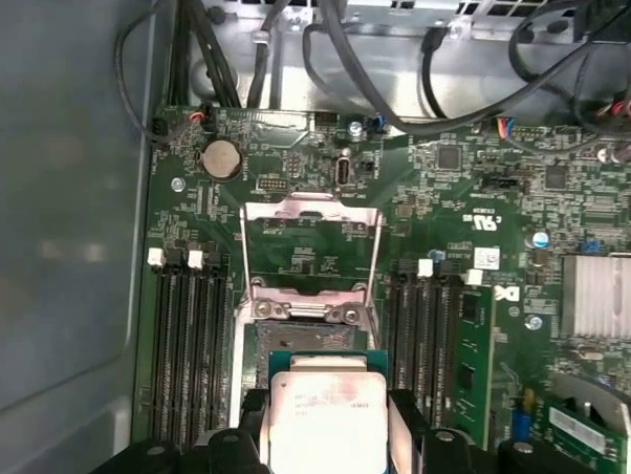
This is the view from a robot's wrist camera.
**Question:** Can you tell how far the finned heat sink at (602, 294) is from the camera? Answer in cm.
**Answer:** 21.1

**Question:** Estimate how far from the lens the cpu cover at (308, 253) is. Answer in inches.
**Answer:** 8.8

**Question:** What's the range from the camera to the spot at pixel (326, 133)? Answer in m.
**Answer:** 0.228

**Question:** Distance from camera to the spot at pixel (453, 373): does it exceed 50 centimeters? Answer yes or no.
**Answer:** no

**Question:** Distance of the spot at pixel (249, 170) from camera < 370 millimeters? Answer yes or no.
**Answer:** yes

